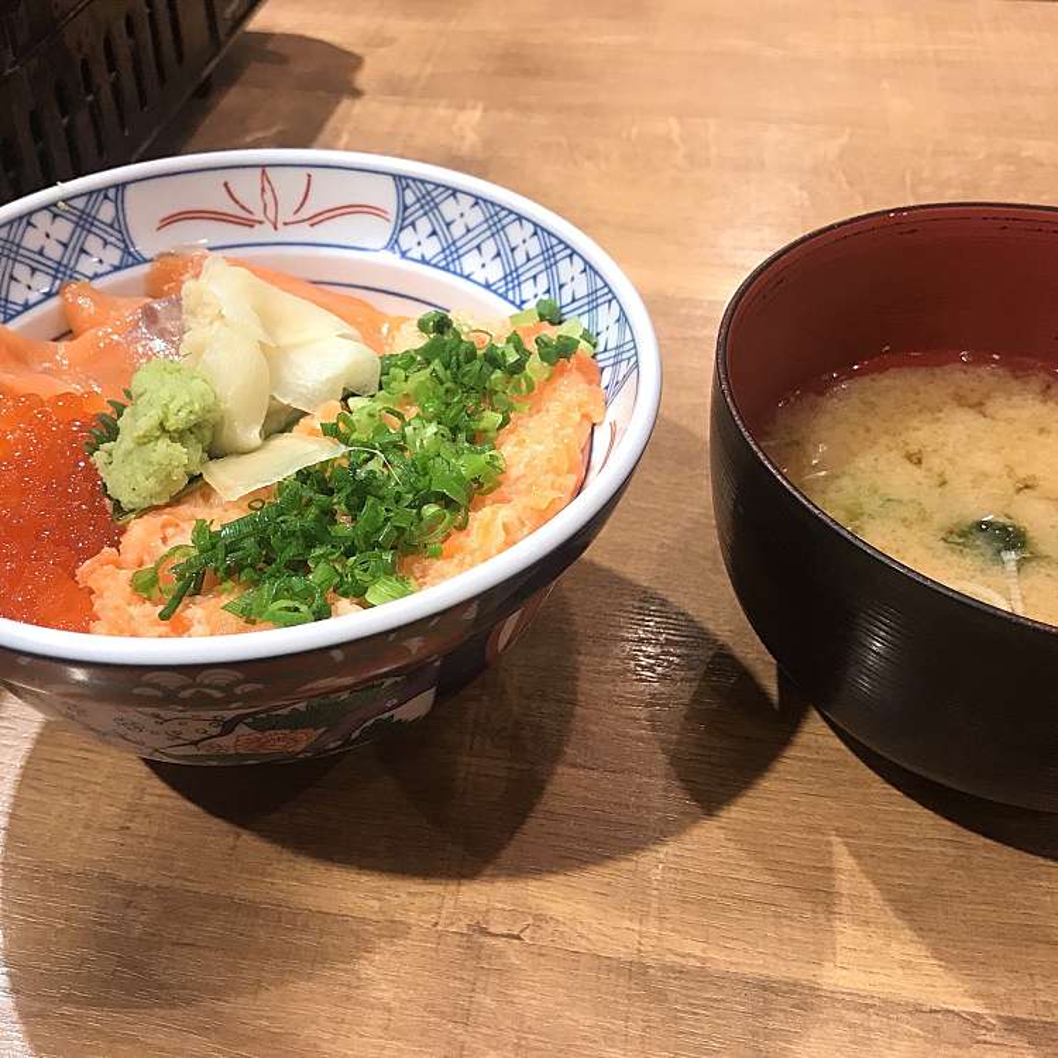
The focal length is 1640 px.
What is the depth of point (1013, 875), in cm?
31.9
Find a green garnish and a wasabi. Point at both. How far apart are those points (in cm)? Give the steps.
Green garnish: pixel (370, 484), depth ≈ 31.9 cm
Wasabi: pixel (160, 436), depth ≈ 32.3 cm
Offset across the image ≈ 4.3 cm
Depth offset = 32.3 - 31.9 = 0.4 cm
Straight-line distance = √(offset across the image² + depth offset²) = √(4.3² + 0.4²) = 4.3 cm
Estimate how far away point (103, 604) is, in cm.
30.3
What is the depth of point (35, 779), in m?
0.332
